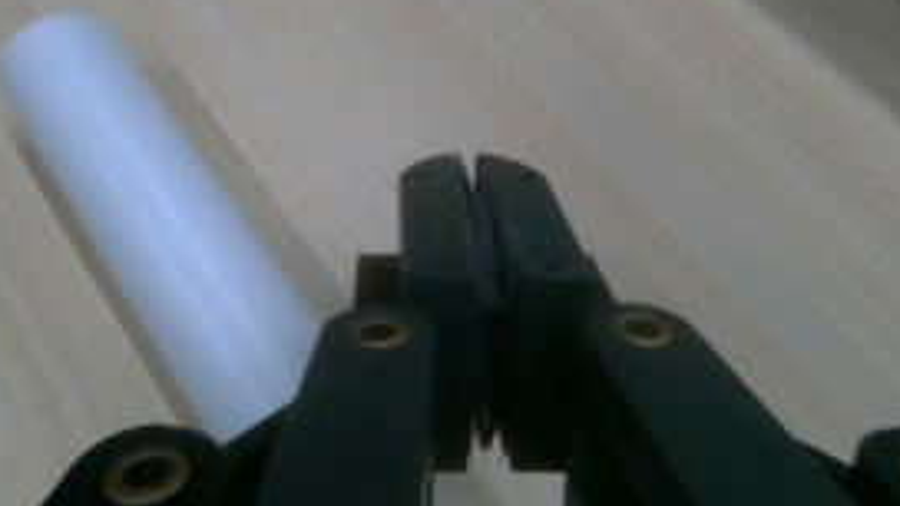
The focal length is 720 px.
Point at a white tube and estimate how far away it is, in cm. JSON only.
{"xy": [223, 312], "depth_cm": 11.7}
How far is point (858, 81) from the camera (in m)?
0.169
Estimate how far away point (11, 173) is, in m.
0.153
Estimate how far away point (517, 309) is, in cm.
7.6
